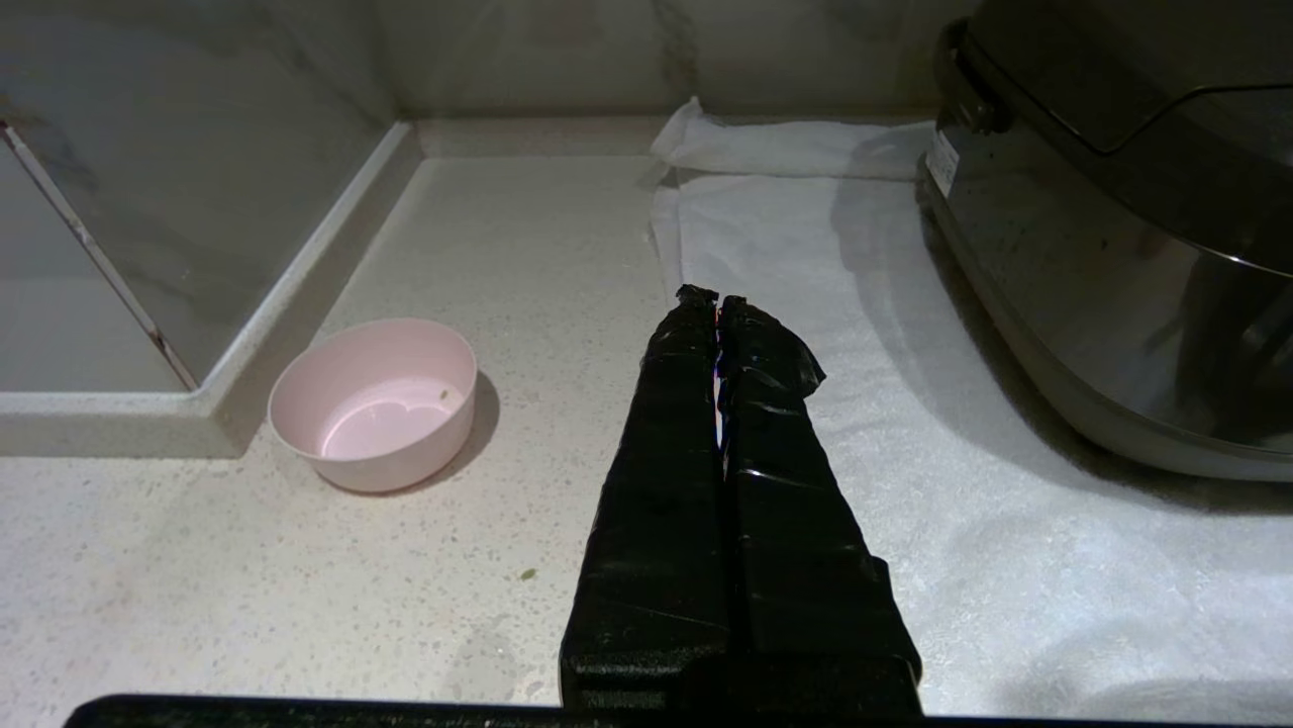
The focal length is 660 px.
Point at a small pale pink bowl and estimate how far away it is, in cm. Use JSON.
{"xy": [375, 395], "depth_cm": 42.5}
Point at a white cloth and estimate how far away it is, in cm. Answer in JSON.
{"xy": [1093, 569], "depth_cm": 32.9}
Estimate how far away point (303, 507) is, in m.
0.373
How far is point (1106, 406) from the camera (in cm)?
32.4
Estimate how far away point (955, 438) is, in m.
0.392
